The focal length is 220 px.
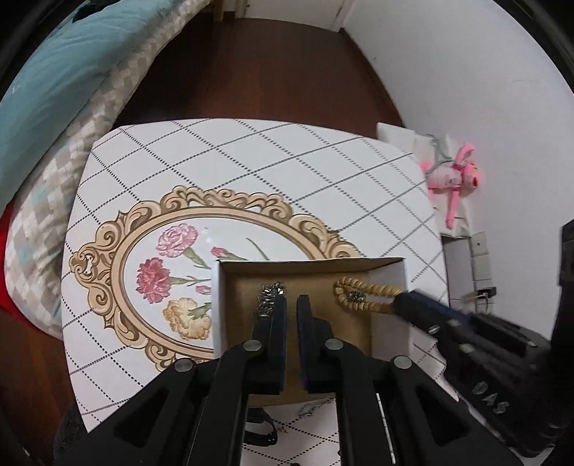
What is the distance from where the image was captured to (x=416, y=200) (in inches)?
12.56

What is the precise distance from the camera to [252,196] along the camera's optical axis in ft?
0.847

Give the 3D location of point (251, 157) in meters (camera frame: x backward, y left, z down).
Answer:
(-0.273, 0.046, -0.097)

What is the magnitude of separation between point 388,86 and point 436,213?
894 mm

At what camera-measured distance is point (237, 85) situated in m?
0.895

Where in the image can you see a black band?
(258,428)

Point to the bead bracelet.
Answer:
[362, 298]

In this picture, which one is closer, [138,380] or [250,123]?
[138,380]

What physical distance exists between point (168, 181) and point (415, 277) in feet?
1.171

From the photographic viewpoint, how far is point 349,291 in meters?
0.229

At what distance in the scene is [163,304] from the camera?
0.201 meters

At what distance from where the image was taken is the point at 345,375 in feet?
0.195

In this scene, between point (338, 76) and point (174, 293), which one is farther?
point (338, 76)

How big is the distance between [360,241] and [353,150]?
0.146 meters

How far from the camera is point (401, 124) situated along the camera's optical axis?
978 millimetres

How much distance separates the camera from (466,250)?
25.58 inches

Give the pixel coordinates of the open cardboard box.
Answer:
(390,264)

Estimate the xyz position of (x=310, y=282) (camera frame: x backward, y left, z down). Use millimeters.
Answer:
(-241, -26, 55)

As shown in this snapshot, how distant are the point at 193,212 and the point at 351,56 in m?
1.779

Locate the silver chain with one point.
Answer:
(270, 296)

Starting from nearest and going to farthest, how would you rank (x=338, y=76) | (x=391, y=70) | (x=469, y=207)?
(x=469, y=207)
(x=391, y=70)
(x=338, y=76)

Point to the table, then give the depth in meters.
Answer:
[250,161], 0.272 meters
